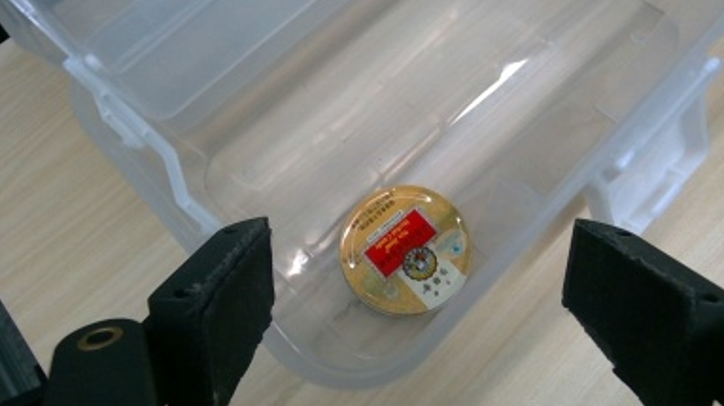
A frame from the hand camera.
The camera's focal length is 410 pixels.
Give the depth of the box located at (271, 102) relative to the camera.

I'd estimate 27.9 centimetres.

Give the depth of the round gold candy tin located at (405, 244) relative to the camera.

I'd estimate 21.9 centimetres.

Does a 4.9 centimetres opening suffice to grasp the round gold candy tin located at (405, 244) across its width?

No.

